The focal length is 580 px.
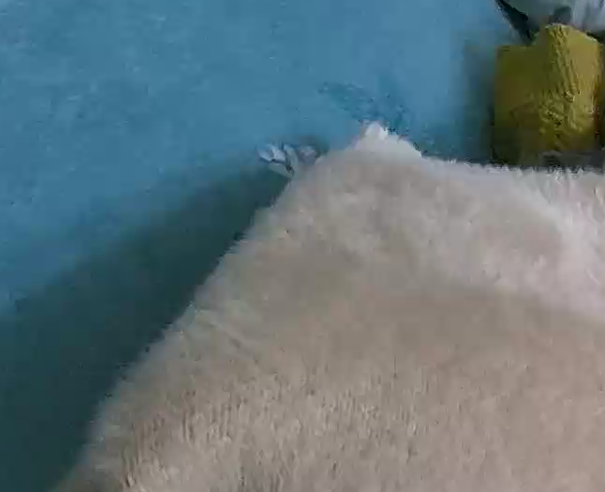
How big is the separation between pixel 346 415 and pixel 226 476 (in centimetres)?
3.1

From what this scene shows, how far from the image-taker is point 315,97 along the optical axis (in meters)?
0.305

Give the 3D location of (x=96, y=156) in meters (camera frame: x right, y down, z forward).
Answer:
(-0.086, -0.040, 0.234)

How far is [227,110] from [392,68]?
0.125m

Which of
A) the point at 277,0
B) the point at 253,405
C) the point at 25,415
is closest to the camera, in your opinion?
the point at 253,405

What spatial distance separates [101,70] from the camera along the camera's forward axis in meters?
0.243

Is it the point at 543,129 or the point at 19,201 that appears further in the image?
the point at 543,129

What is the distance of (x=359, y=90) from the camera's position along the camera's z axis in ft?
1.064

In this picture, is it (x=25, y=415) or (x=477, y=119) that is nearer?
(x=25, y=415)

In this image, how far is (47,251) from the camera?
8.44 inches

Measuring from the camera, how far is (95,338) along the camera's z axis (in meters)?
0.218

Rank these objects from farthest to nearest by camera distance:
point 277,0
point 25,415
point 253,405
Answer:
point 277,0 > point 25,415 > point 253,405

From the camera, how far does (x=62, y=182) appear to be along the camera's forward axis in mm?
223

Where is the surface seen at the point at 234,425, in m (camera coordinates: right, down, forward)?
(-0.014, 0.038, 0.117)

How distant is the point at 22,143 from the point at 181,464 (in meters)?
0.168

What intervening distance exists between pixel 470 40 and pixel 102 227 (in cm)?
30.9

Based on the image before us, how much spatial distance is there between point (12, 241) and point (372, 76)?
22.4 cm

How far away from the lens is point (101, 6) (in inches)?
9.82

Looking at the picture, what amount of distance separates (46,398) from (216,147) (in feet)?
0.450

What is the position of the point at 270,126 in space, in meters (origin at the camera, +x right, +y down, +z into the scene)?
(-0.014, -0.060, 0.285)

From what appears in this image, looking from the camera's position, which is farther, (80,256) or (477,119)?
(477,119)

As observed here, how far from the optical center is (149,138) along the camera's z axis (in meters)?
0.248

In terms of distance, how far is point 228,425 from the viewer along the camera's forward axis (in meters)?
0.116
